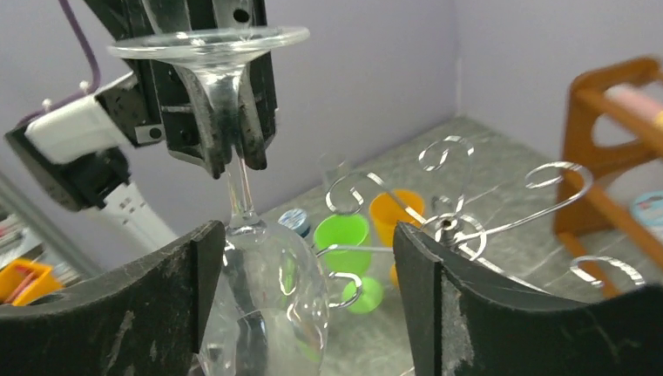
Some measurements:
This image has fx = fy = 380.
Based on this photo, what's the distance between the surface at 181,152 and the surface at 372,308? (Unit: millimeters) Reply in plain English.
Estimated: 538 mm.
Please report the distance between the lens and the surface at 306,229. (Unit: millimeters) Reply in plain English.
Around 779 mm.
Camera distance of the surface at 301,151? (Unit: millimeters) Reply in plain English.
About 916 mm.
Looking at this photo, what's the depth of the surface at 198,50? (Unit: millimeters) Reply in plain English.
Maybe 149 mm.
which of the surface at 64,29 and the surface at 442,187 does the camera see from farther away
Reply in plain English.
The surface at 442,187, it's more distant.
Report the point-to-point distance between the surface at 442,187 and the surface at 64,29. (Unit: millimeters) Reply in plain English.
Looks like 772 mm.
